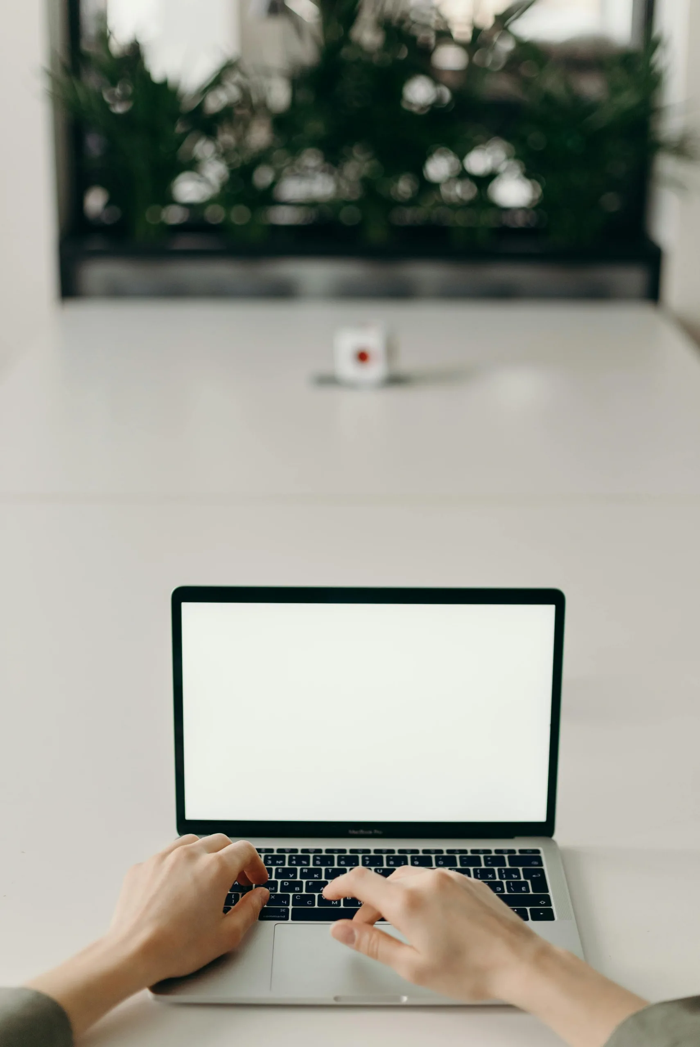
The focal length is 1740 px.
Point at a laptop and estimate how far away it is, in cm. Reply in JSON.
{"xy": [366, 763], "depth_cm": 132.1}
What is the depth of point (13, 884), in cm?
130.8
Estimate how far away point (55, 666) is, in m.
1.590
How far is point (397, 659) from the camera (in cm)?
132.4
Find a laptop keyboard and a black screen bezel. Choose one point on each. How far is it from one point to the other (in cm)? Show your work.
Laptop keyboard: pixel (333, 863), depth ~ 129.4 cm
Black screen bezel: pixel (367, 598), depth ~ 131.5 cm
Difference across the image ~ 19.8 cm
Depth difference = 131.5 - 129.4 = 2.1 cm
Distance = sqrt(difference across the image**2 + depth difference**2) = sqrt(19.8**2 + 2.1**2) = 19.9 cm
